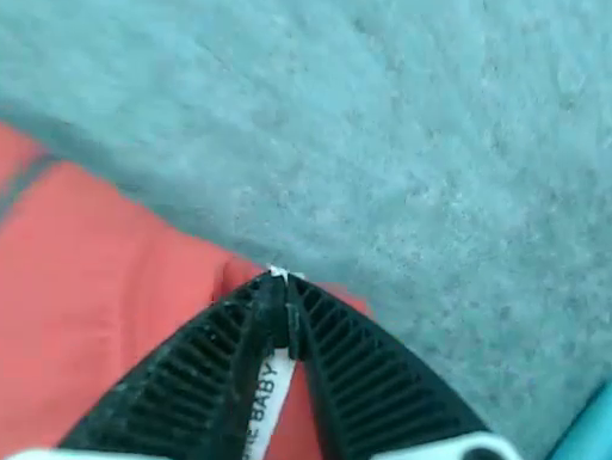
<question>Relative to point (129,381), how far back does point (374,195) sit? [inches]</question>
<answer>2.2 inches</answer>
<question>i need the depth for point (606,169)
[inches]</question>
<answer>6.5 inches</answer>
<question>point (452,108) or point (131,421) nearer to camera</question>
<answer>Point (131,421)</answer>
